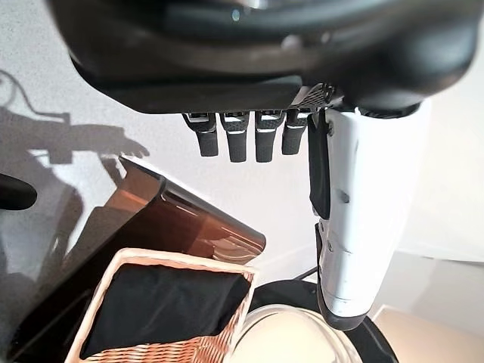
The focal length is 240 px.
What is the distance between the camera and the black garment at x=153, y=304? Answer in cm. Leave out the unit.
29.6
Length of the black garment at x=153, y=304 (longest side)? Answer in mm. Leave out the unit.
222
